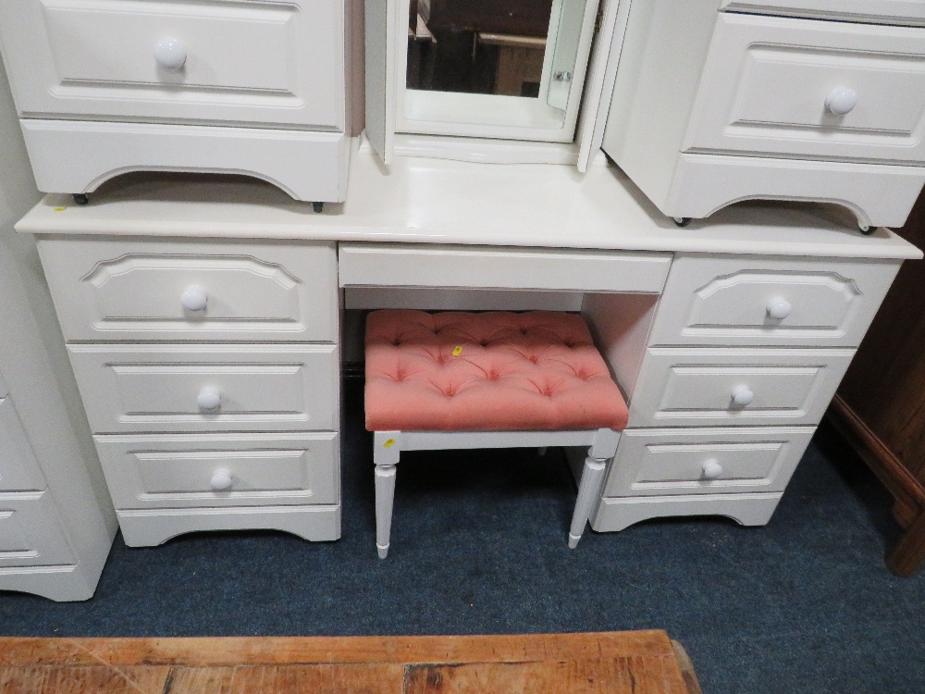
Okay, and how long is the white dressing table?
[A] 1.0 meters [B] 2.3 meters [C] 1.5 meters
C

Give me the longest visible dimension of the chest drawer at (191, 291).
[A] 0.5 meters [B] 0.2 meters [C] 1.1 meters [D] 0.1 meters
A

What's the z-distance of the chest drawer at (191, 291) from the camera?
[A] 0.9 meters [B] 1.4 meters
B

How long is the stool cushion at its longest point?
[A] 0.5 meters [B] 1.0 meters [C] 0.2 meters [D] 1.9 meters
A

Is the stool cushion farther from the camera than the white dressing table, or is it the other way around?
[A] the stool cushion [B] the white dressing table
A

